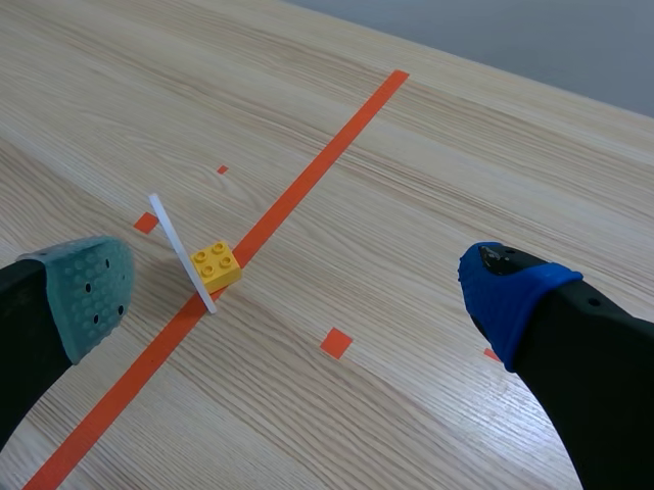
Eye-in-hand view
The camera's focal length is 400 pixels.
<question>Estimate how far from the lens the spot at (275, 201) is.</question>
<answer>The camera is 38.7 cm from the spot at (275, 201).</answer>
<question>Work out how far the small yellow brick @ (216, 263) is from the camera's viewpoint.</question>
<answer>It's 33.0 cm away.</answer>
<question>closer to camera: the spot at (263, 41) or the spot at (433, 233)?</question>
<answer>The nearer one is the spot at (433, 233).</answer>
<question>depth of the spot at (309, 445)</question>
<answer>About 27.5 cm from the camera.</answer>
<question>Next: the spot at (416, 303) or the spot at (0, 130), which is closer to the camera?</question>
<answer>The spot at (416, 303) is nearer.</answer>
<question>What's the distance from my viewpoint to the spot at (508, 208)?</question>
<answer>Somewhere near 37.3 cm.</answer>
